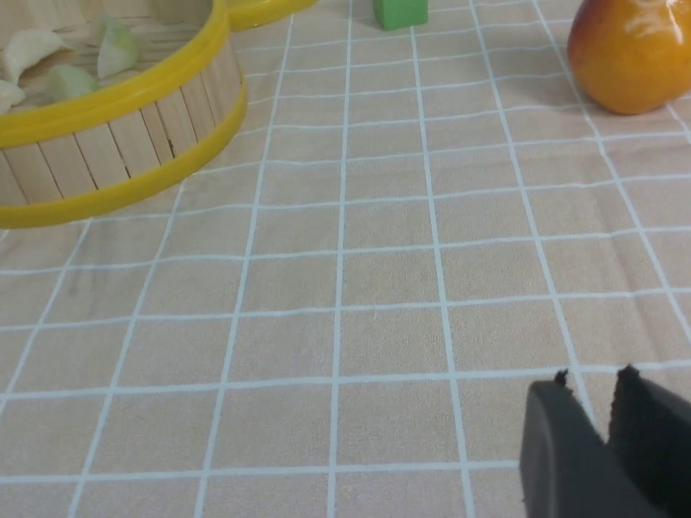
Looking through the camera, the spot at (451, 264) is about 32 cm away.
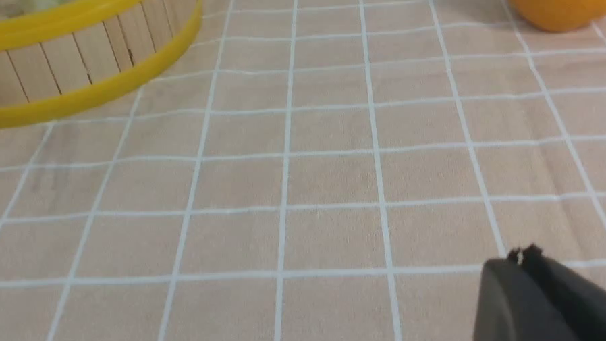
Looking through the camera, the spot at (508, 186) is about 31 cm away.
